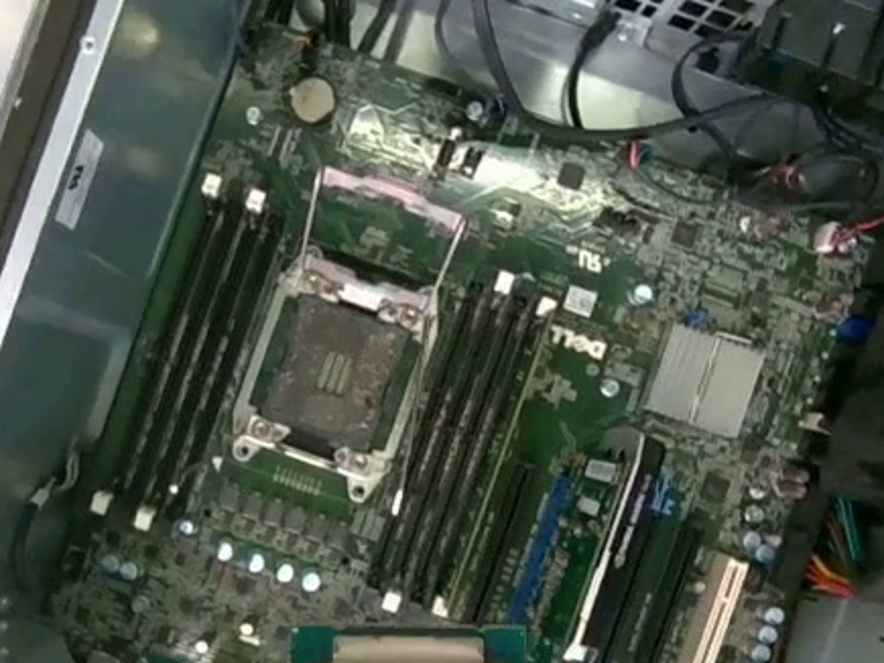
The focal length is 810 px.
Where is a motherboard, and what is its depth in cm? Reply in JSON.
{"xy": [452, 379], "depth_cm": 36.7}
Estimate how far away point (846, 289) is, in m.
0.370
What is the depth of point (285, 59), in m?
0.370
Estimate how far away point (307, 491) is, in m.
0.369
